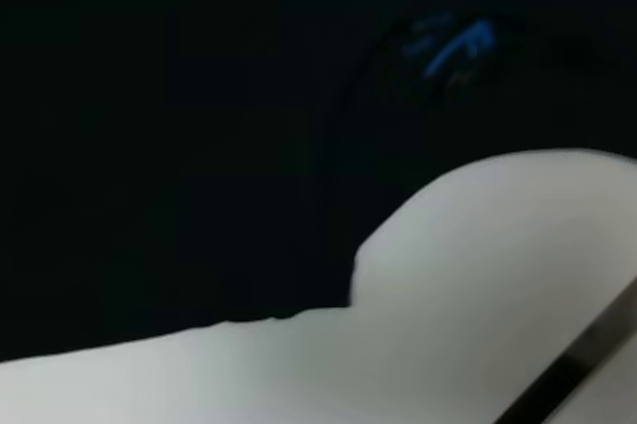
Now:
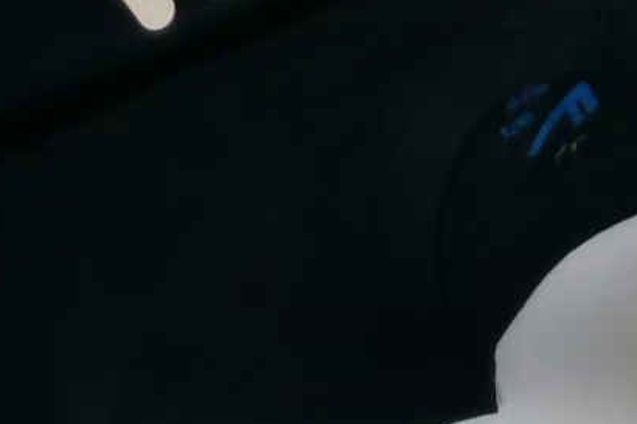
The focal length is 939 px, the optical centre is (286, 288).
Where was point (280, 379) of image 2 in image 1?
[152, 236]
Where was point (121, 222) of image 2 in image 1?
[24, 46]
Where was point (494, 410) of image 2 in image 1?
[348, 306]
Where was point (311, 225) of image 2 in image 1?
[211, 95]
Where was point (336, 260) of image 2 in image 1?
[228, 133]
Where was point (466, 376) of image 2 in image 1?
[326, 271]
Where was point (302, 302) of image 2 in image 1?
[188, 166]
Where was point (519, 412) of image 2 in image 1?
[366, 314]
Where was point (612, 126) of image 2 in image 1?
[502, 67]
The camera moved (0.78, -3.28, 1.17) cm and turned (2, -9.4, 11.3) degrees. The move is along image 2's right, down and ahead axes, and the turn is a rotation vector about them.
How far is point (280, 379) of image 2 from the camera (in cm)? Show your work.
Same point in image 1: (152, 236)
Lens distortion: small
Corrected for the turn = (152, 236) rotated by (-2, 9.4, -11.3) degrees = (302, 281)
Disparity in y = 281 - 379 = -98 px
Pixels from centre = 281 - 288 = -7 px
Depth = (focal length · move down - pixels from centre · move ahead) / disparity = (939 · (-3.28) - (-7) · 1.17) / (-98) = (-3079.92 - (-8.19)) / (-98) = -3071.73 / (-98) = 31.3 cm
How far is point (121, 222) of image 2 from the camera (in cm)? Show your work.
Same point in image 1: (24, 46)
Lens distortion: small
Corrected for the turn = (24, 46) rotated by (-2, 9.4, -11.3) degrees = (148, 127)
Disparity in y = 127 - 222 = -95 px
Pixels from centre = 127 - 288 = -161 px
Depth = (focal length · move down - pixels from centre · move ahead) / disparity = (939 · (-3.28) - (-161) · 1.17) / (-95) = (-3079.92 - (-188.37)) / (-95) = -2891.55 / (-95) = 30.4 cm
